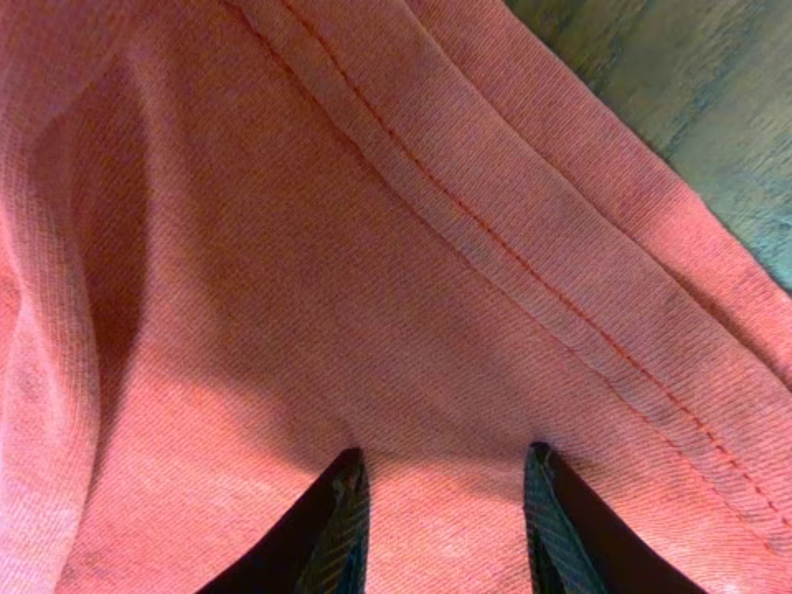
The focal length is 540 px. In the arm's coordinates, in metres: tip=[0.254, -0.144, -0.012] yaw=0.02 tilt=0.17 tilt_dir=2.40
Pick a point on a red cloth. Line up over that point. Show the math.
Red cloth: pixel (358, 246)
Where the gripper would land: (446, 491)
Offset right in the image ≈ -0.014 m
Offset up in the image ≈ 0.043 m
Image right, in the arm's axes = (cos(yaw), sin(yaw)) = (cos(0.02), sin(0.02)) = (1.000, 0.020)
Image up, in the arm's axes = (-sin(yaw), cos(yaw)) = (-0.020, 1.000)
Move = offset right · image right + offset up · image up = -0.014 · (1.000, 0.020) + 0.043 · (-0.020, 1.000) = (-0.015, 0.043) m
Goal = tip + move = (0.254, -0.144) + (-0.015, 0.043) = (0.239, -0.101) m
Distance to move = √((-0.015)² + 0.043²) = 0.046 m
Already lined up (within 0.02 m)? 0.046 ≥ 0.02, so no
